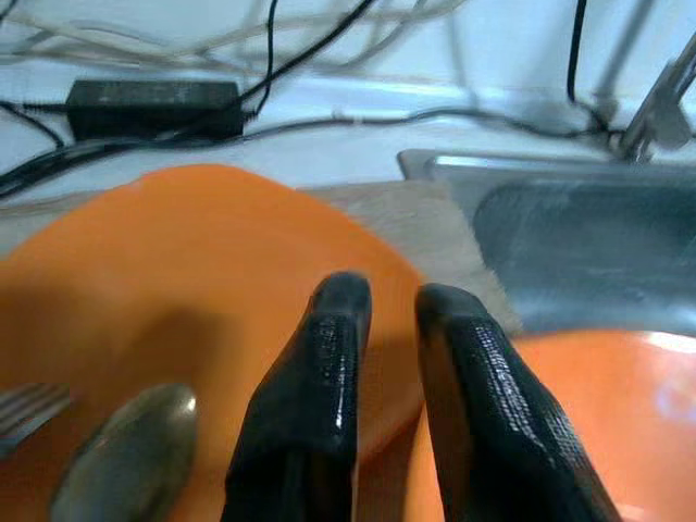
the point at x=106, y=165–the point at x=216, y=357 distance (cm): 20.6
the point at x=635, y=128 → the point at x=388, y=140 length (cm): 25.5
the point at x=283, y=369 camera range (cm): 6.6
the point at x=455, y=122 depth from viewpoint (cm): 46.4
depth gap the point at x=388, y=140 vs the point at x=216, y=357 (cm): 21.0
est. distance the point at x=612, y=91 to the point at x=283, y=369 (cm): 55.6
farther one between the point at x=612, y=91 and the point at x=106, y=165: point at x=612, y=91
